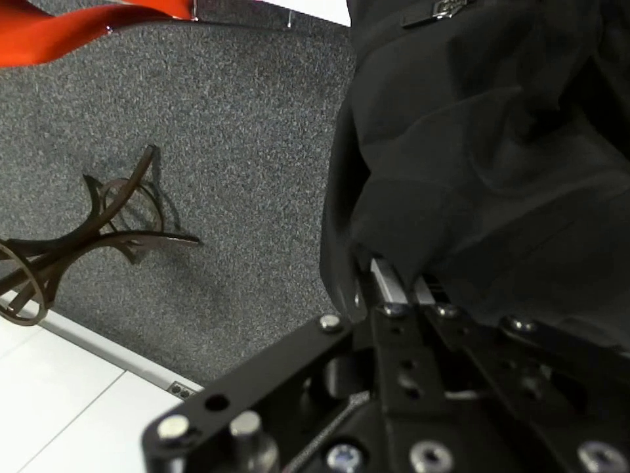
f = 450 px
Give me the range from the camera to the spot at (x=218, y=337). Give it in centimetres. 184.0 cm.
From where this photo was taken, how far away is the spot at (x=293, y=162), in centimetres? 137.7 cm.
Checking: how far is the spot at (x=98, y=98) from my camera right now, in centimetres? 153.7 cm.
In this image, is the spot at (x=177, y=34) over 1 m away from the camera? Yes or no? Yes.
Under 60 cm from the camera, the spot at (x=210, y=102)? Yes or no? No.
